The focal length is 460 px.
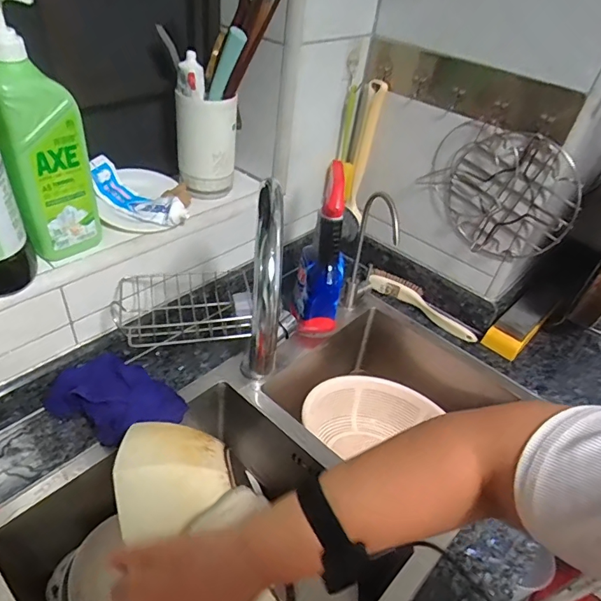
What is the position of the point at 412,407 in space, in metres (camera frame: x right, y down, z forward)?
(0.211, 0.205, 0.873)

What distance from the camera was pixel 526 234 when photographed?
76.7cm

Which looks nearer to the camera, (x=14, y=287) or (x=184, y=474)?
(x=184, y=474)

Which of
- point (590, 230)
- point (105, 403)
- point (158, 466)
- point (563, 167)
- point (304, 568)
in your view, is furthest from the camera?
point (590, 230)

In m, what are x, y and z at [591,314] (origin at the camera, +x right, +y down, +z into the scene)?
(0.485, 0.026, 0.794)

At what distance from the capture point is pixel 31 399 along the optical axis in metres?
0.61

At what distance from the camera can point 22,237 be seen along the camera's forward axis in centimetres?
52.5

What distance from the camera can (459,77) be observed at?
76.7cm

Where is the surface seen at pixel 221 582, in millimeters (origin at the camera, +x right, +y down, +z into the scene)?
(-61, 219, 341)

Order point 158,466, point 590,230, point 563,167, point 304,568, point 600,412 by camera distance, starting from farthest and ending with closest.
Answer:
1. point 590,230
2. point 563,167
3. point 158,466
4. point 304,568
5. point 600,412

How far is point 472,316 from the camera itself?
0.89m

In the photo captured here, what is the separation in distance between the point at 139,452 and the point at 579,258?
91.1 cm

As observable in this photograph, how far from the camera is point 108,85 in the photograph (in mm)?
679

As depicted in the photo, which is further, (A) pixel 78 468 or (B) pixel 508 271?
(B) pixel 508 271

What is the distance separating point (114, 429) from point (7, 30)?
46.3 cm

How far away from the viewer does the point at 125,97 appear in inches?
27.39

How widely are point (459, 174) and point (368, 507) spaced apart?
0.63m

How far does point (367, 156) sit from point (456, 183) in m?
0.20

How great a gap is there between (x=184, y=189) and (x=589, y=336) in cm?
78.8

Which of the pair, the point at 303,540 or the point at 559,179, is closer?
the point at 303,540

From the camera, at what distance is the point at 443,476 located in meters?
0.33

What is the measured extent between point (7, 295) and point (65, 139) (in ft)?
0.65

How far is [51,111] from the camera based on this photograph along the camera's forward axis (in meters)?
0.51
